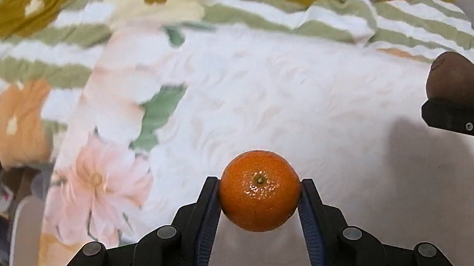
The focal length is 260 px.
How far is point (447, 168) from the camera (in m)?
0.21
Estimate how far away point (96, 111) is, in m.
0.20
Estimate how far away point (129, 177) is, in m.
0.17
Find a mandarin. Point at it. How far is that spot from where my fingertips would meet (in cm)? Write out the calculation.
Where the fingertips would meet: pixel (259, 187), depth ≈ 13.1 cm
Mandarin: pixel (259, 197), depth ≈ 9.7 cm
Forward = object depth − fingertip depth = 9.7 − 13.1 = -3.4 cm
Right of the fingertips ≈ 0.0 cm
Down from the fingertips ≈ -0.5 cm
Straight-line distance = √(forward² + right² + down²) = √((-3.4)² + 0.0² + (-0.5)²) = 3.4 cm
